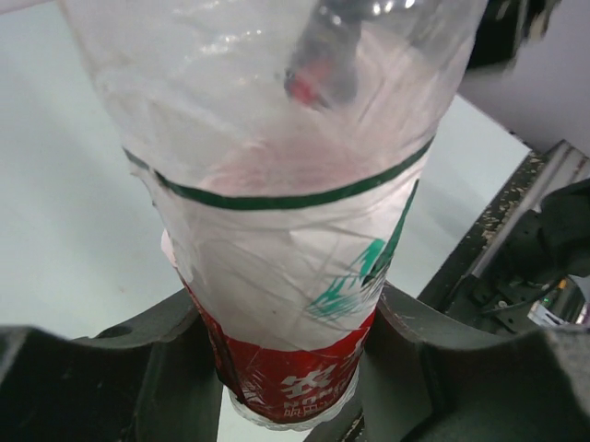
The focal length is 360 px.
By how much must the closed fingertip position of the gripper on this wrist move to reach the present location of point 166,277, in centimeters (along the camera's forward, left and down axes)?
(24.0, 14.1, 4.1)

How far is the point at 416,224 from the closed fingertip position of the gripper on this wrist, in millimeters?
380

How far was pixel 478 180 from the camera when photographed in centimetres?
55.9

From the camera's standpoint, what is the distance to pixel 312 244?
0.064 meters

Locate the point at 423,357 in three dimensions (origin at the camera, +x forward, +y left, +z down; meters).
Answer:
(0.065, -0.023, 0.024)

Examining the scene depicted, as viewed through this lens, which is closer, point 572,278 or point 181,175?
point 181,175

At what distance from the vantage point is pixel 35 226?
38.8 centimetres

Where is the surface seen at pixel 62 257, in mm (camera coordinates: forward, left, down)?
(378, 250, 36)

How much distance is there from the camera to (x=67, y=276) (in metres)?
0.370

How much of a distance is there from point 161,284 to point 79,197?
0.481 ft

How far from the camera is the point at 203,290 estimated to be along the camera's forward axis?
7.5cm

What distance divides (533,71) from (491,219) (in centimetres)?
29.4

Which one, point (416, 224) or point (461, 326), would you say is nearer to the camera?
point (461, 326)

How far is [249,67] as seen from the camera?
0.173 feet

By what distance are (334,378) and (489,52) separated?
5.59 inches

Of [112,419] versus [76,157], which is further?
[76,157]

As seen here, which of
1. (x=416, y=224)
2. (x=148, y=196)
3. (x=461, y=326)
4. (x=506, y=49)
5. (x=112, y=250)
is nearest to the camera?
(x=461, y=326)

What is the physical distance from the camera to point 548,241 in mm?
418

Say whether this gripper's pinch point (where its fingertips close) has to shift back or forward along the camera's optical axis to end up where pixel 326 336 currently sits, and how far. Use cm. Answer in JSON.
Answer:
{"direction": "back", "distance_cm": 7.0}

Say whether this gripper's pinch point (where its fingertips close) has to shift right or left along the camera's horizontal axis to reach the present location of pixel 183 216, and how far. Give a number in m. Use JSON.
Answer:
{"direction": "left", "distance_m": 0.018}

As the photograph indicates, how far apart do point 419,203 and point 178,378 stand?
18.98 inches

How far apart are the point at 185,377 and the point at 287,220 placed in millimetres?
49

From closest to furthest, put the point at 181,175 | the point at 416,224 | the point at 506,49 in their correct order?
1. the point at 181,175
2. the point at 506,49
3. the point at 416,224

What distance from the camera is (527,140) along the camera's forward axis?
0.682 metres

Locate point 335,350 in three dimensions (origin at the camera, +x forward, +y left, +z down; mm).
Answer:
(84, -9, 30)

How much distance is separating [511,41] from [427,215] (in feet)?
1.240

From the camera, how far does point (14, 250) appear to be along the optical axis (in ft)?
1.217
